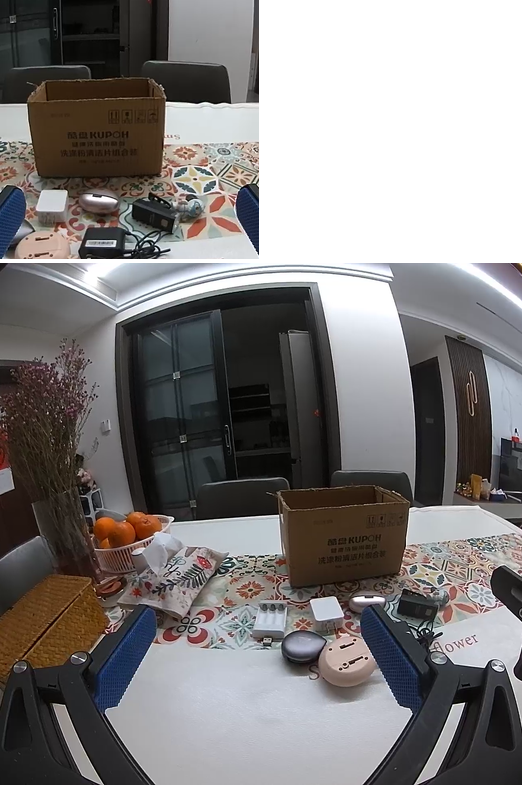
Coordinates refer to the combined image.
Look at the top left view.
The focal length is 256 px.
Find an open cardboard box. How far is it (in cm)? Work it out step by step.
Pixel: (96, 133)
Edges: (29, 128), (164, 126)
Span in pixels = sqrt((164 - 29)**2 + (128 - 126)**2) = 135 px
Real span ~ 22.4 cm
Depth = focal length * real span / span in pixels = 256 * 22.4 / 135 = 42.5 cm
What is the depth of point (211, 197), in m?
0.40
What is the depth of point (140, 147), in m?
0.43
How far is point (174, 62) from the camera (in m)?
1.02
